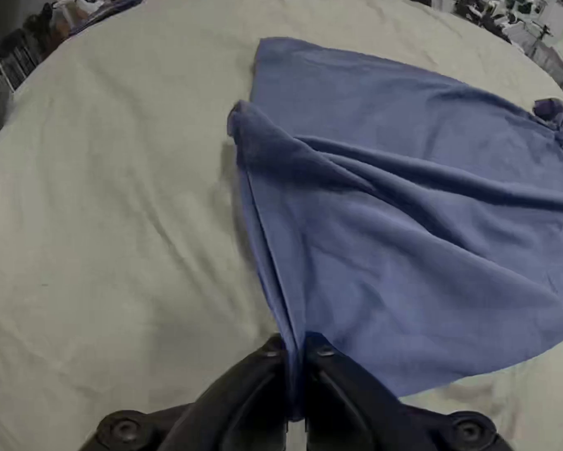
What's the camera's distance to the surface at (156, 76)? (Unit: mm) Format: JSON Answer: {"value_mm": 194}
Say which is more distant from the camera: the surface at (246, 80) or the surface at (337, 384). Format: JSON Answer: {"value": "surface at (246, 80)"}
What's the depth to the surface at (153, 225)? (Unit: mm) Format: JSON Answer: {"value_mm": 131}
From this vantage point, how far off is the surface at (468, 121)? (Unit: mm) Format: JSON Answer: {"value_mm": 169}
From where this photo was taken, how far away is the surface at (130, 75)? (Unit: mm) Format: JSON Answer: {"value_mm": 200}
